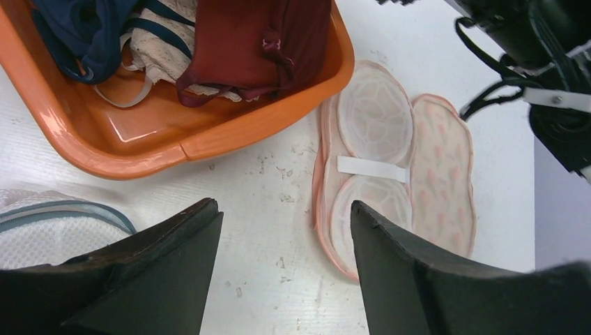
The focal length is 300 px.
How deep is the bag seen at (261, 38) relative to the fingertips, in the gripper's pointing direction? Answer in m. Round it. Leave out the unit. 0.19
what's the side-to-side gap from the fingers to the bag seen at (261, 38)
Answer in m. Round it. 0.03 left
